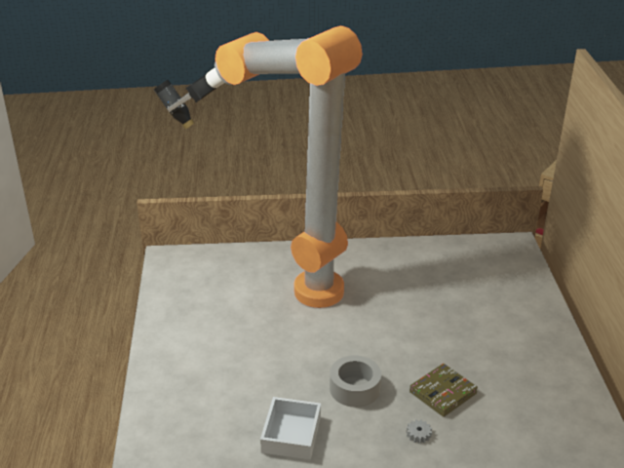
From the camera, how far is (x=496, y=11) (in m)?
4.765

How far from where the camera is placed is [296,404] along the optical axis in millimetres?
1843

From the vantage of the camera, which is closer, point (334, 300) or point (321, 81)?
point (321, 81)

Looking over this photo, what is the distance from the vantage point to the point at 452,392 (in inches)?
74.36

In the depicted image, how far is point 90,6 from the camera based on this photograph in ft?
14.585

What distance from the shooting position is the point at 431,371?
1.941 metres

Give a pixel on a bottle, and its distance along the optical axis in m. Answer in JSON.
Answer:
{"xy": [171, 99], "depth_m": 2.240}

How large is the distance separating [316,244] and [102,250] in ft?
5.418

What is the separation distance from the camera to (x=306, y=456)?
1759mm

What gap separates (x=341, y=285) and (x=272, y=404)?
1.449ft

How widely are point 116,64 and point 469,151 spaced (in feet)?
6.281

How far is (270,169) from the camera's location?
13.157 feet

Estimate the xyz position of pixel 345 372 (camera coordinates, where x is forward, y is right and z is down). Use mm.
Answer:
(1945, 75, 308)

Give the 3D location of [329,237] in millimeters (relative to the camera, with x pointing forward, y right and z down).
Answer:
(2074, 40, 8)

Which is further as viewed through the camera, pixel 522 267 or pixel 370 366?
pixel 522 267

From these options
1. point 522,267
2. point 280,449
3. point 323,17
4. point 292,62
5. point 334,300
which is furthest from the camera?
point 323,17

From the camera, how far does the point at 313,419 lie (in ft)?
6.064

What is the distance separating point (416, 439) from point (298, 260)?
54.0 cm
